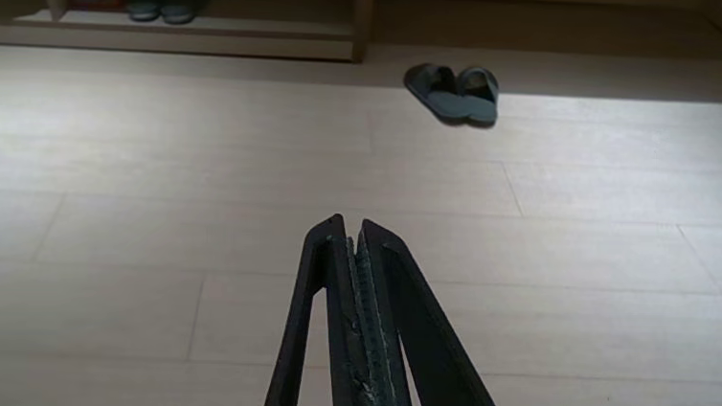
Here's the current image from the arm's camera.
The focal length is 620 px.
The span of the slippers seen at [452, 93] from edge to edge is 22.1 centimeters.
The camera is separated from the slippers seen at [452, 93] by 154.8 centimeters.
